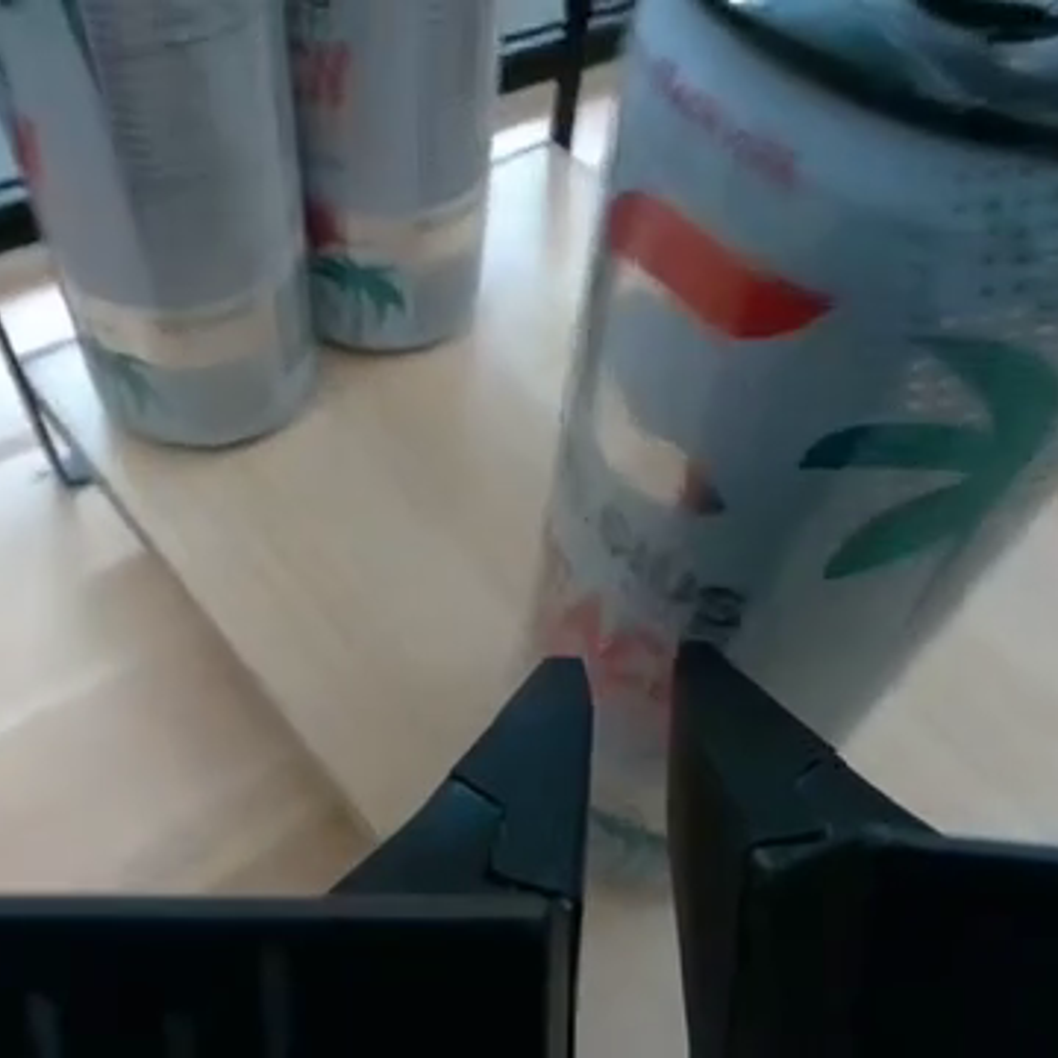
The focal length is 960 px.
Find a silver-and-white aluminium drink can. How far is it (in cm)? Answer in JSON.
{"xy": [136, 83], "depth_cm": 16.5}
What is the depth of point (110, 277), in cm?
19.5
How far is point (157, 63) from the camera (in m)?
0.16
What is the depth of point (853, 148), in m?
0.07
